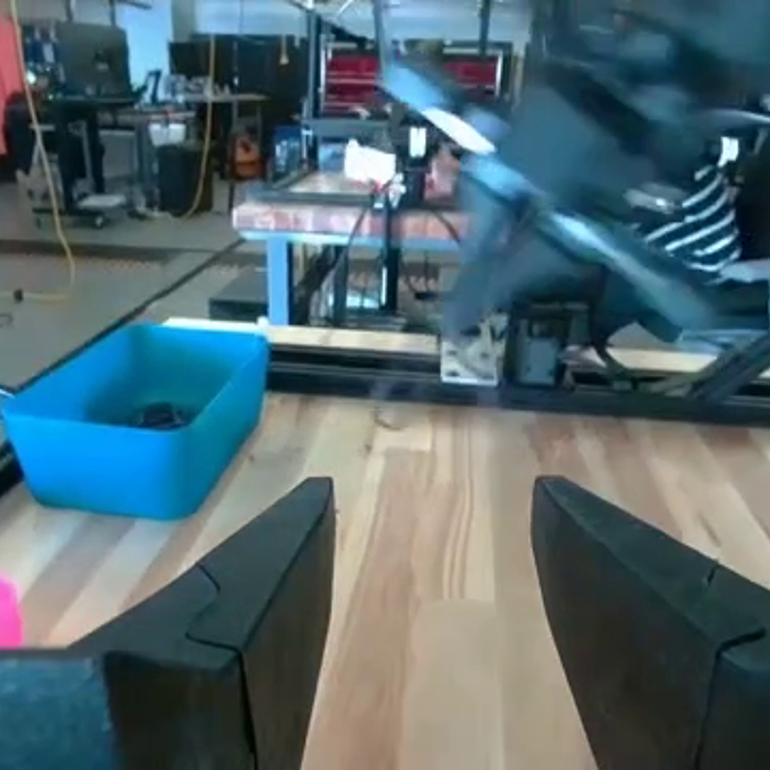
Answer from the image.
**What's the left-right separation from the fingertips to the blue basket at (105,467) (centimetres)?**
Left 17.6 cm

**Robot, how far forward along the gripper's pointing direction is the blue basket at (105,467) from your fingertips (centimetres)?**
28.0 cm

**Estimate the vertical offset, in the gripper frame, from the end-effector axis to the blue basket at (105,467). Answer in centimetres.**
Down 13.1 cm

